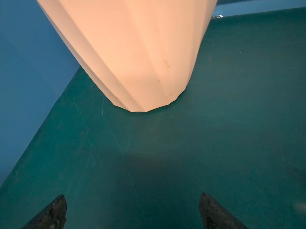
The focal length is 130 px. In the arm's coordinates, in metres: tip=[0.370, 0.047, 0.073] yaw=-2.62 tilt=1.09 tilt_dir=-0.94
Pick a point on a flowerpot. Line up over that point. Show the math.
Flowerpot: at (130, 42)
Where the gripper would land: (145, 197)
Gap right in the image ≈ 0.010 m (measured in the arm's xy plane; from this camera angle, the point appears left of the landing spot)
Gap up in the image ≈ 0.089 m
Image right, in the arm's axes = (cos(yaw), sin(yaw)) = (cos(-2.62), sin(-2.62)) = (-0.867, -0.498)
Image up, in the arm's axes = (-sin(yaw), cos(yaw)) = (0.498, -0.867)
Move = gap right × image right + gap up × image up = 0.010 × (-0.867, -0.498) + 0.089 × (0.498, -0.867) = (0.036, -0.082) m
Goal = tip + move = (0.370, 0.047) + (0.036, -0.082) = (0.406, -0.035) m
Length of the move = √(0.036² + (-0.082)²) = 0.090 m
Already lined up (within 0.02 m)? 0.090 ≥ 0.02, so no
